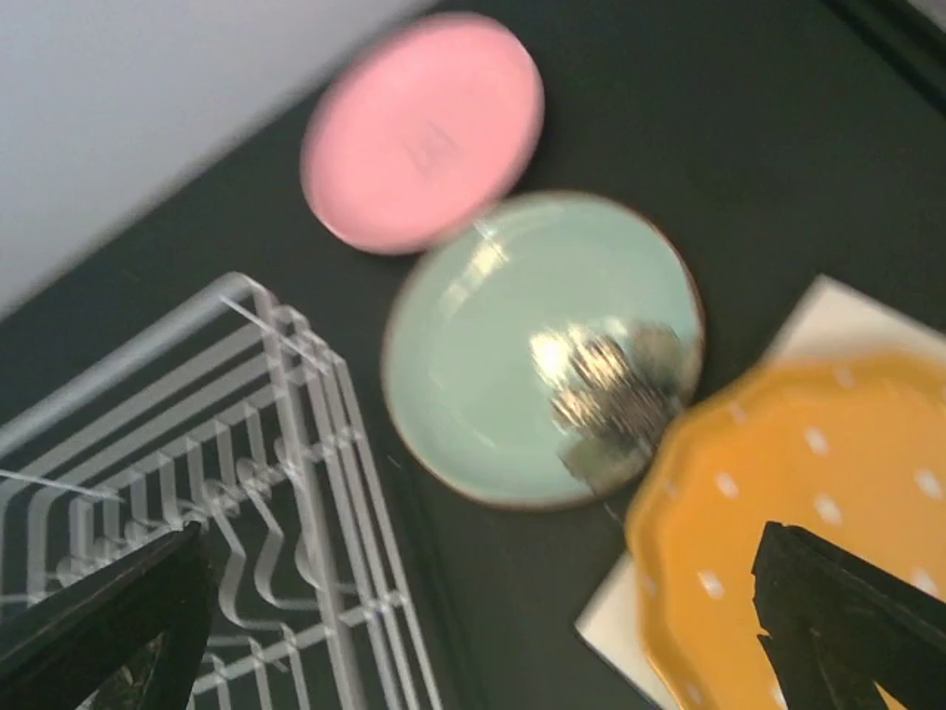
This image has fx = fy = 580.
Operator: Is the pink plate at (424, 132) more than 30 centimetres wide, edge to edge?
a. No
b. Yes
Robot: a. No
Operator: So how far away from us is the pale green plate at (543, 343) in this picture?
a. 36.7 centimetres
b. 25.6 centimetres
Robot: a. 36.7 centimetres
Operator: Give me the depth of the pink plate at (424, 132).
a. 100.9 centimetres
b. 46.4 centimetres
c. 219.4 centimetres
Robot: b. 46.4 centimetres
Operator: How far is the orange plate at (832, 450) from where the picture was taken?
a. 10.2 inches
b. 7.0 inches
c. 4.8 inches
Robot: a. 10.2 inches
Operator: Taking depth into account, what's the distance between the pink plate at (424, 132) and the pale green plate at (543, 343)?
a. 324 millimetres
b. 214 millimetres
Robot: b. 214 millimetres
